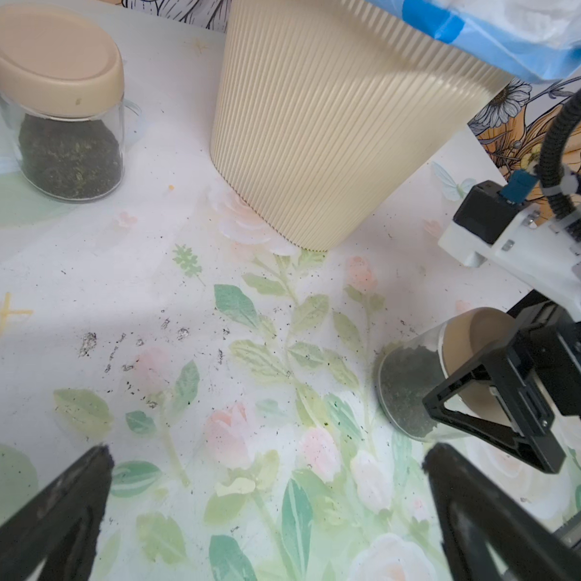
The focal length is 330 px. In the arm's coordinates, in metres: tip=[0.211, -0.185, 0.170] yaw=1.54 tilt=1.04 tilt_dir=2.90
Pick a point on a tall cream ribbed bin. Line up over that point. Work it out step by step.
Tall cream ribbed bin: pixel (322, 126)
Spot straight below the gripper: (196, 478)
Offset right in the picture ≈ 0.052 m
Offset up in the picture ≈ 0.221 m
Picture right, in the arm's axes = (cos(yaw), sin(yaw)) = (cos(1.54), sin(1.54)) = (0.031, 1.000)
Picture up, in the arm's axes = (-sin(yaw), cos(yaw)) = (-1.000, 0.031)
Move = offset right · picture right + offset up · picture up = 0.052 · (0.031, 1.000) + 0.221 · (-1.000, 0.031) = (-0.219, 0.059) m
New position = tip + move = (0.211, -0.185) + (-0.219, 0.059) = (-0.008, -0.126) m
Length of the move = √((-0.219)² + 0.059²) = 0.227 m
Lined up before the move (within 0.02 m)? 0.227 ≥ 0.02, so no
